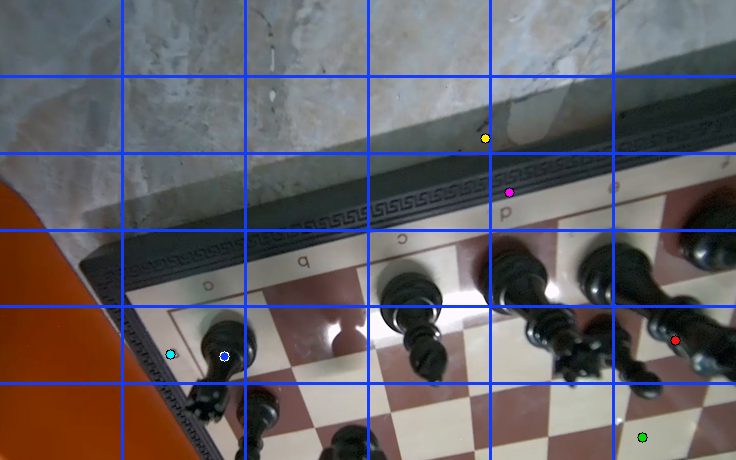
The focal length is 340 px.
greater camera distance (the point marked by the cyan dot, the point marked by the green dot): The point marked by the green dot
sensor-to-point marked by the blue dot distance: 10.1 cm
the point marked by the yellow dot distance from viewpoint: 11.2 cm
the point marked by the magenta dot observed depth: 10.2 cm
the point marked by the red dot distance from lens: 8.6 cm
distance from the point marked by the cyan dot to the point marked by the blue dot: 2.7 cm
